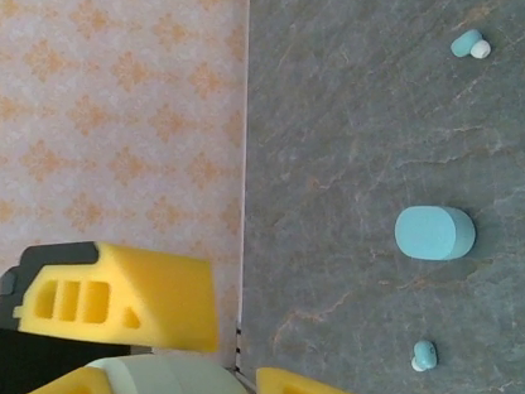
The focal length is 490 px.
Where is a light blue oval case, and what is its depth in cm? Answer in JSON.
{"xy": [429, 232], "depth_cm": 36.6}
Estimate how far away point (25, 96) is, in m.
0.698
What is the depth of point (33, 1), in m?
0.699
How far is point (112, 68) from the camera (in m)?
0.740
